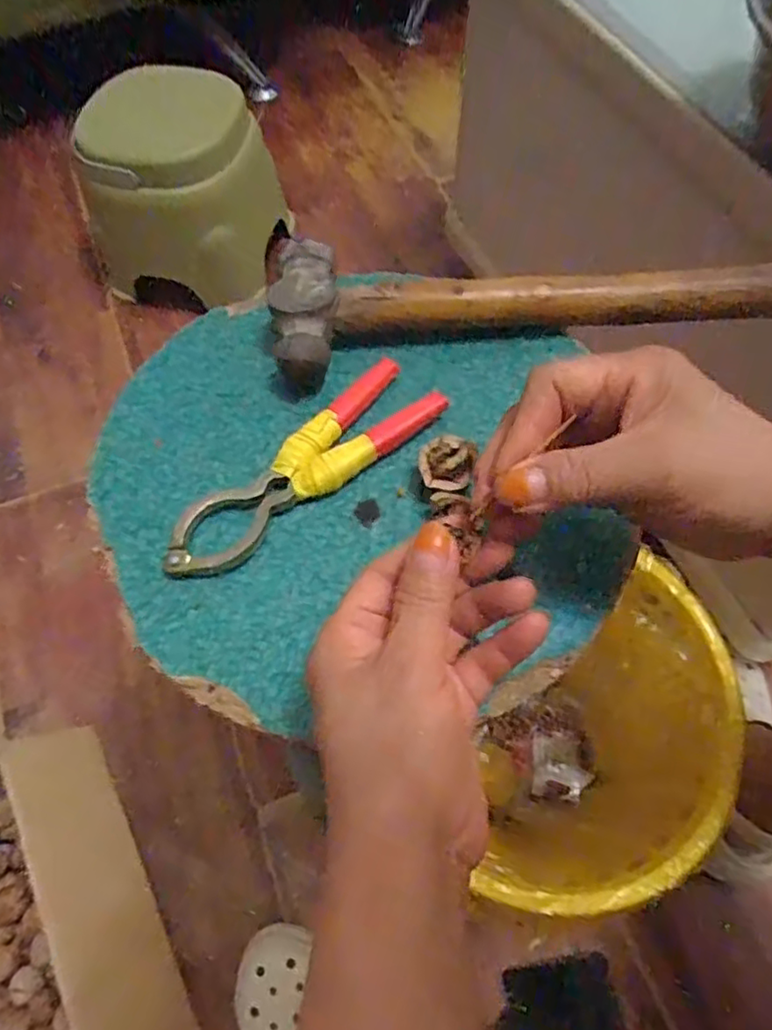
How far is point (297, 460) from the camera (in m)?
0.331
